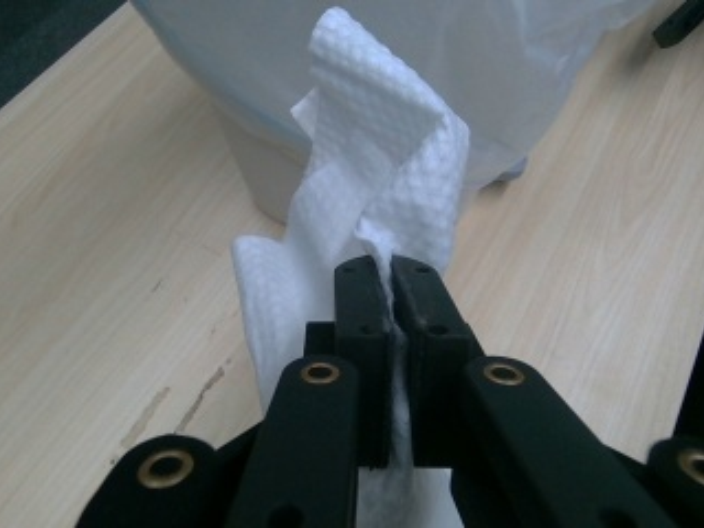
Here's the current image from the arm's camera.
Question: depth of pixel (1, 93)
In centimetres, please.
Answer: 139.5 cm

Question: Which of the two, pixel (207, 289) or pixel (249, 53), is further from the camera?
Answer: pixel (207, 289)

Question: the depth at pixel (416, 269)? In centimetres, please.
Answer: 11.0 cm

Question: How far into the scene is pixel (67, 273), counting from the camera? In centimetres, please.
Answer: 35.7 cm

